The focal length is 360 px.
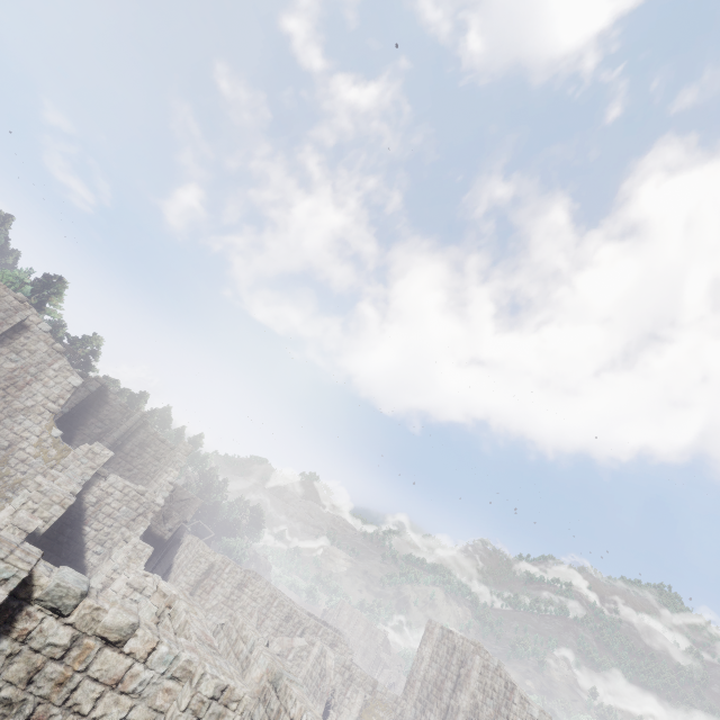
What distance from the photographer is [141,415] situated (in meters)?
32.2

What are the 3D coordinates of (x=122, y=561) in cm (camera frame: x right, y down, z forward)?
(-1224, 1039, 1852)

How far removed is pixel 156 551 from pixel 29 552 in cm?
3741

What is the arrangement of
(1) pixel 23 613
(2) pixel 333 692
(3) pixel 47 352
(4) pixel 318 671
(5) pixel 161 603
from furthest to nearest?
(2) pixel 333 692, (4) pixel 318 671, (3) pixel 47 352, (5) pixel 161 603, (1) pixel 23 613

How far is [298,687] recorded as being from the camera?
11.5 m

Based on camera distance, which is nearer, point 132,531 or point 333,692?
point 132,531

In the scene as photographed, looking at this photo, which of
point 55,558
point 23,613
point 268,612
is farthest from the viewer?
point 268,612

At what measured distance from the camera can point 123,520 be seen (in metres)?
23.0

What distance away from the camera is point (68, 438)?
29.5 meters

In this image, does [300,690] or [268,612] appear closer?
[300,690]

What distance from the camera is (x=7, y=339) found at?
70.8 ft

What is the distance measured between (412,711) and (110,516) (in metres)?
27.2

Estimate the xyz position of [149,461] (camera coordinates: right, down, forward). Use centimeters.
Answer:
(-1891, 913, 3228)

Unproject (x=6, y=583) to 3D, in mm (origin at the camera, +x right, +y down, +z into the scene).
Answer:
(-5763, 3637, 5863)

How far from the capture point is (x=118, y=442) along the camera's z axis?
1223 inches

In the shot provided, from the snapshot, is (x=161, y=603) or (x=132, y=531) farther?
(x=132, y=531)

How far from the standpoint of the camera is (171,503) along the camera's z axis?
4328 cm

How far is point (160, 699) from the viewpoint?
6.92 metres

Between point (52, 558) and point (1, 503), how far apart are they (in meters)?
4.19

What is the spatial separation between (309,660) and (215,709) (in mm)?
23688

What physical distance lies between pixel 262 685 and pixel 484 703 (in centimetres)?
2198

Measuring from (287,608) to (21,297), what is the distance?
2938cm

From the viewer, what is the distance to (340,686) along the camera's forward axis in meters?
26.5
